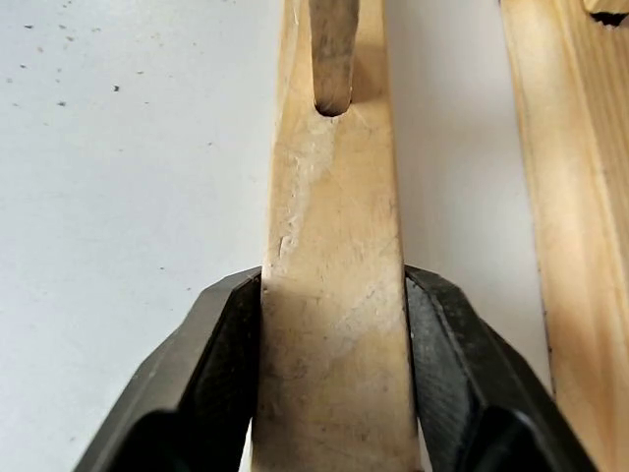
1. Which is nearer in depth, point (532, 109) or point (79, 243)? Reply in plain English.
Point (79, 243) is closest.
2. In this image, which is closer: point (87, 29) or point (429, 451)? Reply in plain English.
Point (429, 451) sits closer.
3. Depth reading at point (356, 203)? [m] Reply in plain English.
It's 0.086 m away.
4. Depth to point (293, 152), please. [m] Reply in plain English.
Estimated at 0.091 m.
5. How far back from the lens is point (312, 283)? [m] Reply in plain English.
0.082 m.
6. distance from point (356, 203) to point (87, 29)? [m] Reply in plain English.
roughly 0.142 m
